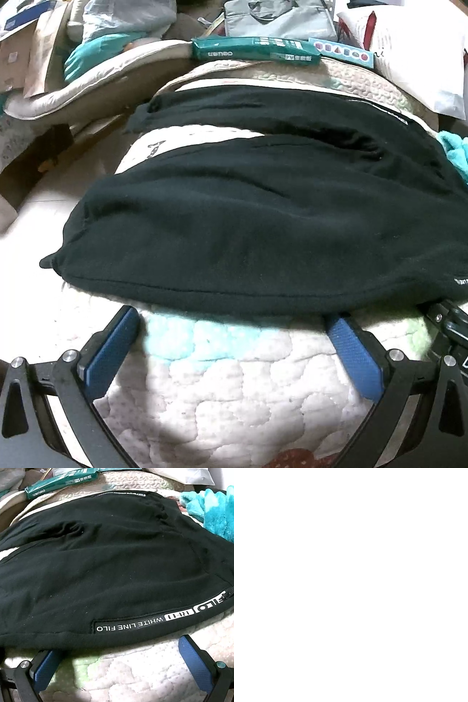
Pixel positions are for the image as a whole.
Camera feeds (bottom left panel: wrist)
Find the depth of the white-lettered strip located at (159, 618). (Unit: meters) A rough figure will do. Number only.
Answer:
0.11
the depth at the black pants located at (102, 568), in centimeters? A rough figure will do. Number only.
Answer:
15
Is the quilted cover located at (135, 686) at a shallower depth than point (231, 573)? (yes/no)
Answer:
Yes
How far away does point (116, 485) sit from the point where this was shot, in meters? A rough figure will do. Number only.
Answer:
0.45
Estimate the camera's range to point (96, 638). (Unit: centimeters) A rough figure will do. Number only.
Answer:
10
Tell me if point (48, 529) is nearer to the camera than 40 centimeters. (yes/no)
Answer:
Yes
